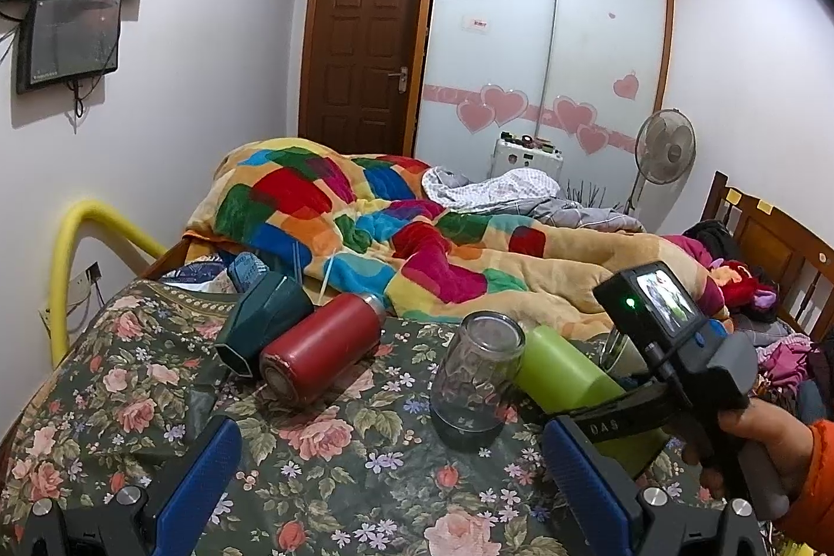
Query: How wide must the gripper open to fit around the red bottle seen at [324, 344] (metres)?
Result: 0.055 metres
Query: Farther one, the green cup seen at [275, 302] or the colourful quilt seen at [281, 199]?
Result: The colourful quilt
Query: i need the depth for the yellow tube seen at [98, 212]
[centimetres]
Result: 89.4 centimetres
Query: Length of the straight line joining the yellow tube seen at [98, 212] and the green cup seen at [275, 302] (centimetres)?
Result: 112.8 centimetres
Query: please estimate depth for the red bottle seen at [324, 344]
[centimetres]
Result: 29.3 centimetres
